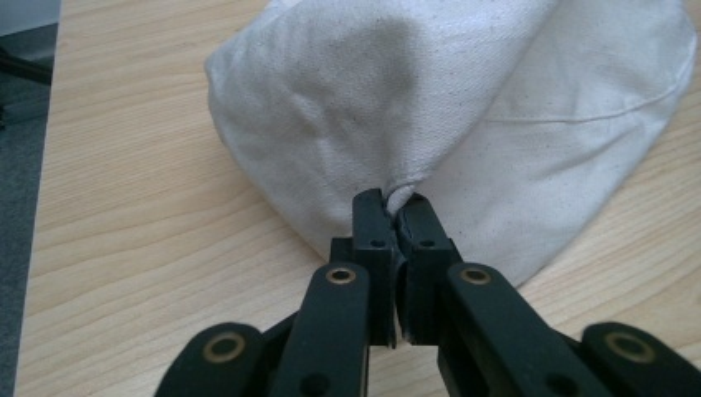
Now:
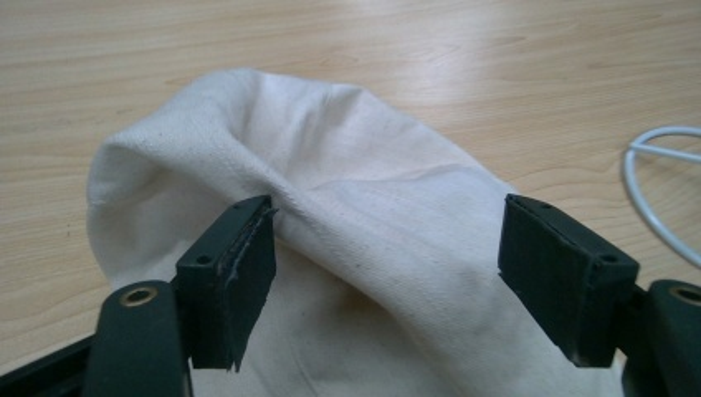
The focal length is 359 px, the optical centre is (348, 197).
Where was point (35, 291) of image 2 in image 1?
[216, 186]
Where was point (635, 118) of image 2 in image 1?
out of view
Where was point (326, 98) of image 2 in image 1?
out of view
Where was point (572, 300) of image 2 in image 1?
on the gripper
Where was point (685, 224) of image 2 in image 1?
out of view
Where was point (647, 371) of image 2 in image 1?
on the gripper
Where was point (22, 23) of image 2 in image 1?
out of view
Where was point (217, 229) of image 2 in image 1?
on the gripper
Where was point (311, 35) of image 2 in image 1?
out of view
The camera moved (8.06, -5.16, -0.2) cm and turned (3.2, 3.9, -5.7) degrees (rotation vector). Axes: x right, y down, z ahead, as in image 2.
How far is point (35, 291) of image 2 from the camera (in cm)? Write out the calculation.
Same point in image 1: (216, 186)
Lens distortion: small
Corrected for the turn = (216, 186) rotated by (-3.2, -3.9, 5.7) degrees = (189, 191)
Parallax in x = 189 - 35 = 154 px
Pixels from centre = 189 - 348 = -159 px
Depth = (focal length · move right - pixels from centre · move ahead) / parallax = (359 · 8.06 - (-159) · (-0.2)) / 154 = (2893.54 - 31.8) / 154 = 2861.74 / 154 = 18.6 cm
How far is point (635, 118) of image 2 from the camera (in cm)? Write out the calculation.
Same point in image 1: out of view, so can't triangulate
Depth by eye ≈ 28.6 cm
